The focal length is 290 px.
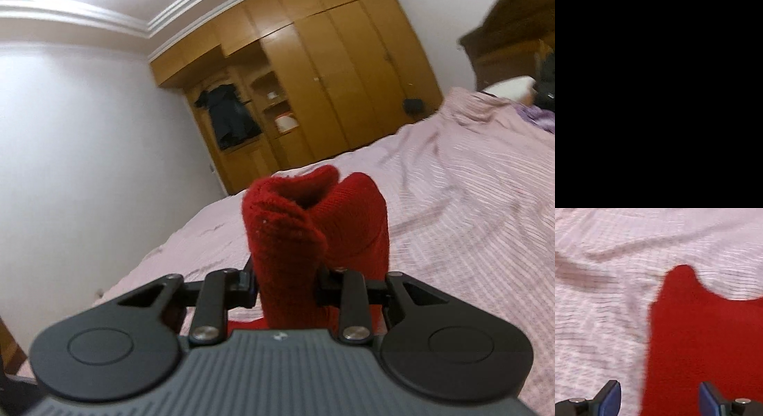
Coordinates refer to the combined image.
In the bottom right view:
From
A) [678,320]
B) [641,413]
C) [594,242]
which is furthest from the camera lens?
[594,242]

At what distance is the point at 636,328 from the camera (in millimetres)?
294

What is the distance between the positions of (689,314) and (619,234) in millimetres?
208

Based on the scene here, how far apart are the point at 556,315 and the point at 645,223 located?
10.46 inches

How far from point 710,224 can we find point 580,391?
0.410m

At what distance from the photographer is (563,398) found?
22.0cm

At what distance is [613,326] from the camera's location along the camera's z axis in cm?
28.9

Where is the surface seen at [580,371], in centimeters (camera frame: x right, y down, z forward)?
(-6.9, 5.2, 24.4)

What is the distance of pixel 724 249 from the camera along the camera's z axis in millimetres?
455

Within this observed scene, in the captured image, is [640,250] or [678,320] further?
[640,250]

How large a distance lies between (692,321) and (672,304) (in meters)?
0.031

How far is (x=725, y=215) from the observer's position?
596 millimetres

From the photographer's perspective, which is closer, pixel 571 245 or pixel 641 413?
pixel 641 413

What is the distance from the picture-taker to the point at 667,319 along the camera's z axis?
0.942ft

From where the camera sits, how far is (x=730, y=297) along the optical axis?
36.4 cm

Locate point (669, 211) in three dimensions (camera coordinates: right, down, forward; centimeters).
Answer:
(2.0, -20.1, 55.3)

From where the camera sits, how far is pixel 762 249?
1.593 ft

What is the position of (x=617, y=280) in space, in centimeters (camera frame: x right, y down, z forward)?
(-4.6, -3.6, 32.0)

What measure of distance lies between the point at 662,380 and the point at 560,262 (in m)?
0.193

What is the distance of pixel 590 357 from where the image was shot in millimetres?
256

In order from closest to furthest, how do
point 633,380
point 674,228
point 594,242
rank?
1. point 633,380
2. point 594,242
3. point 674,228

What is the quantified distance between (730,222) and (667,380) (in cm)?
44.0
